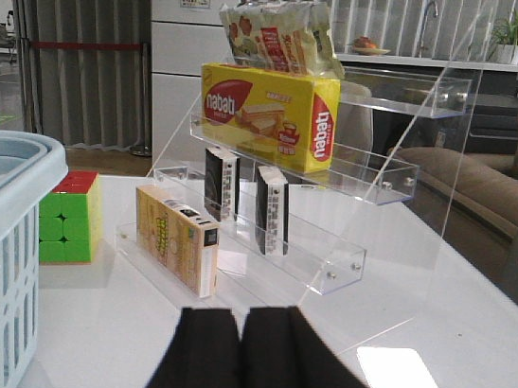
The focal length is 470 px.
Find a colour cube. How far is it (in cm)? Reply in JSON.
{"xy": [70, 218], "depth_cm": 54.5}
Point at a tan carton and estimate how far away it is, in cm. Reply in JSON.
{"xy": [178, 238], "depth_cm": 51.4}
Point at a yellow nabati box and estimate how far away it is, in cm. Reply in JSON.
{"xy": [269, 114], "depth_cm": 49.6}
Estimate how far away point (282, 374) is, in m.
0.090
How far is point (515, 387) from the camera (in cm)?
41.1
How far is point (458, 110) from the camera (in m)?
0.418
